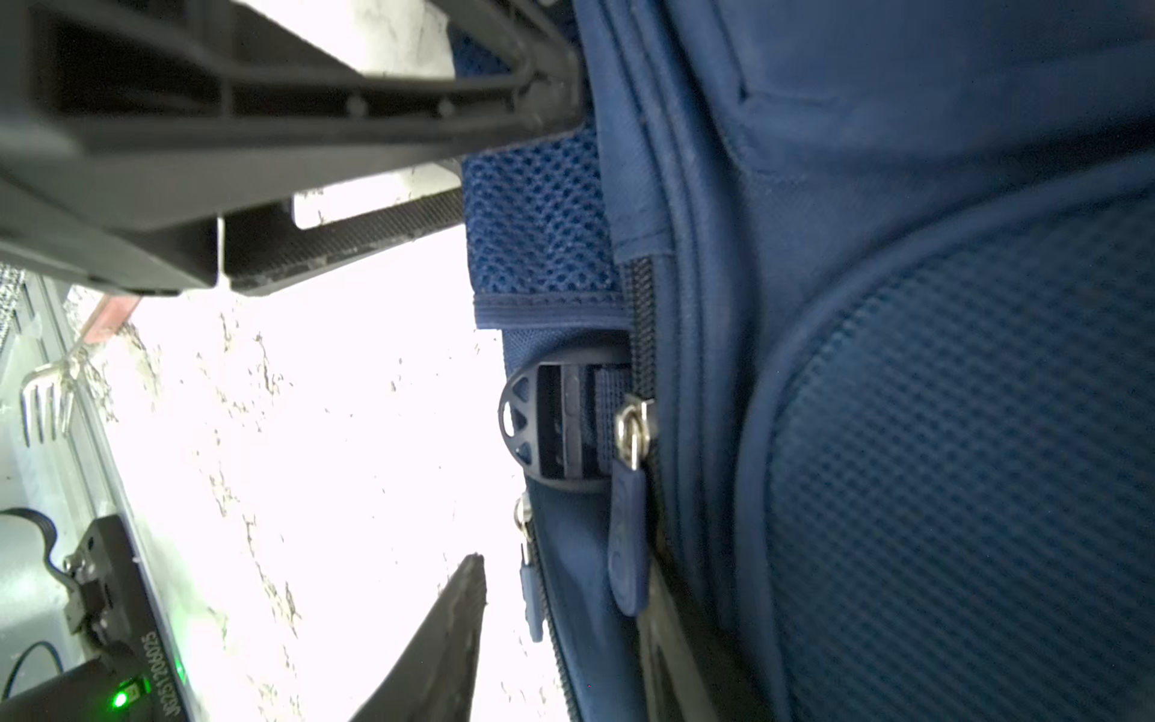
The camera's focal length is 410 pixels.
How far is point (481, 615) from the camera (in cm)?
9.1
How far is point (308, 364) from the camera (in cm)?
17.5
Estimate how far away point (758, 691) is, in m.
0.069
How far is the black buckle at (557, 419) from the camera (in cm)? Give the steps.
Physical size ≈ 3.2 cm
Edges: (546, 485), (570, 346)
Apparent size = √((570 - 546)² + (485 - 346)²) = 141 px
Distance = focal length × physical size / apparent size = 410 × 3.2 / 141 = 9.3 cm
